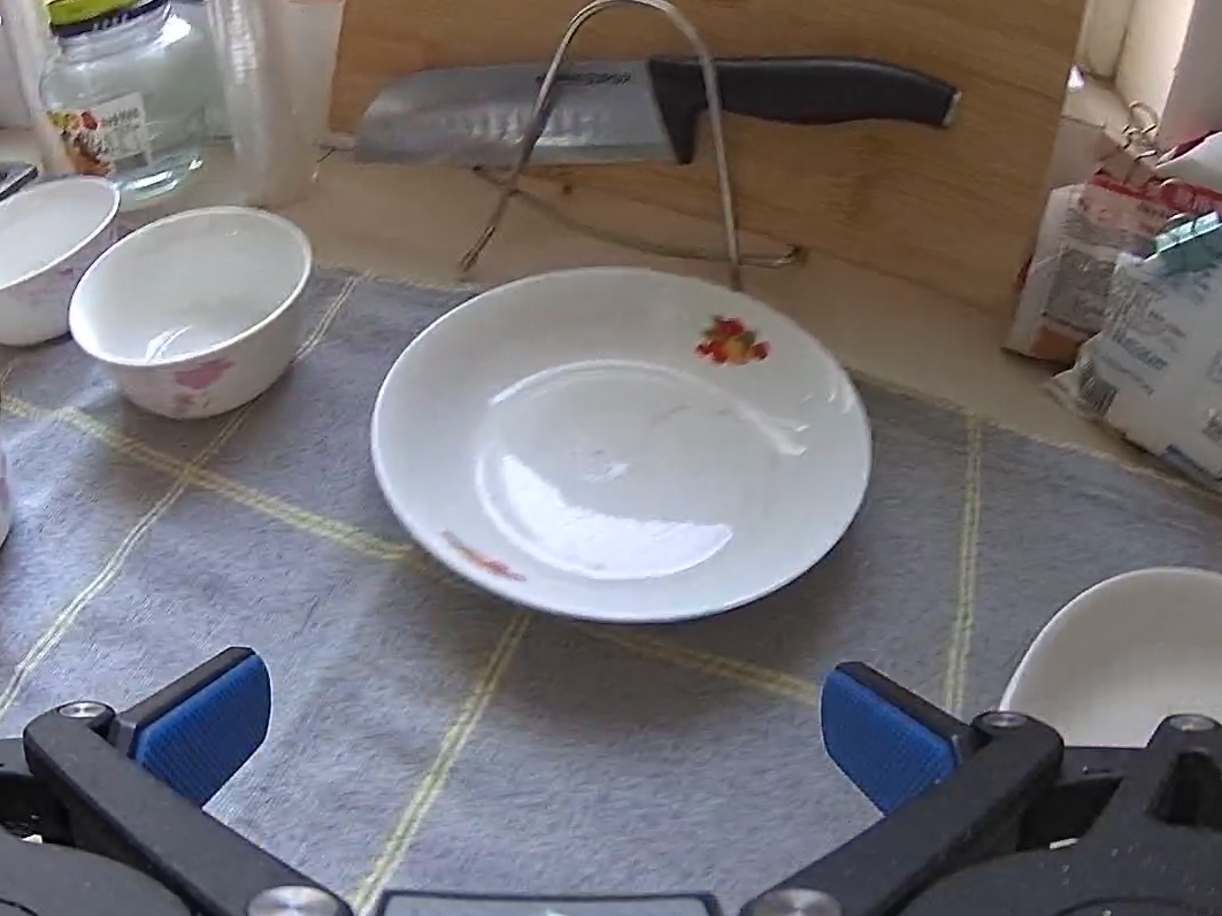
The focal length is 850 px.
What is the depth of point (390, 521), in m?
0.31
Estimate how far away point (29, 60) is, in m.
0.47
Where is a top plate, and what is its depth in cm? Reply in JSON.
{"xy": [592, 440], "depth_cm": 33.3}
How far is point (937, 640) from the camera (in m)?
0.27
